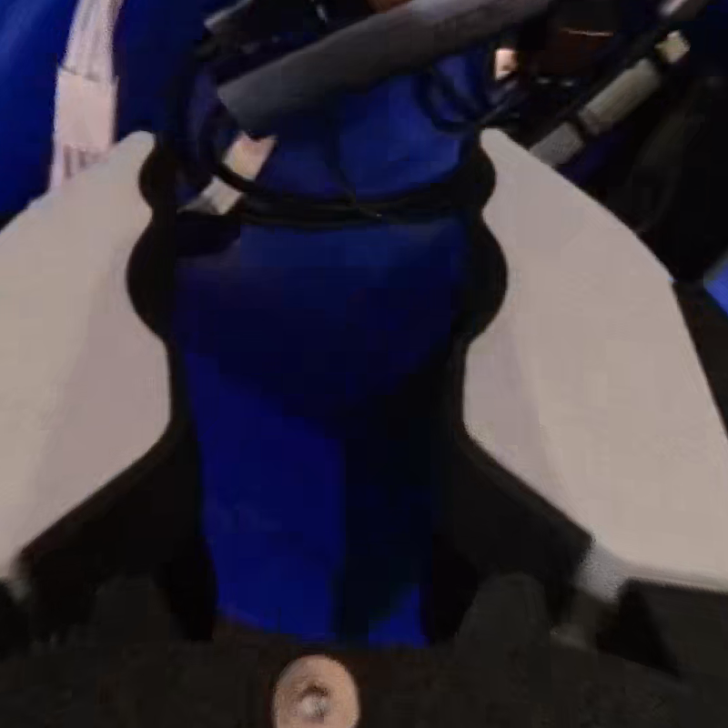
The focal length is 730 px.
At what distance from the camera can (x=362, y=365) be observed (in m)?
0.242

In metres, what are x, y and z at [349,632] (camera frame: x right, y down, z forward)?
(-0.004, 0.060, 0.198)

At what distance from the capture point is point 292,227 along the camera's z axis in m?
0.212

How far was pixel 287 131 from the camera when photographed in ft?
0.667

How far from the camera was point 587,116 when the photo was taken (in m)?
0.195

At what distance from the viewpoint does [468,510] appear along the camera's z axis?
7.8 centimetres

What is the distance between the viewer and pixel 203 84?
0.193m

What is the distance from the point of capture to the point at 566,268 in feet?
0.309

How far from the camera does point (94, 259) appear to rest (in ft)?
0.302

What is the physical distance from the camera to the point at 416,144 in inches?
8.20
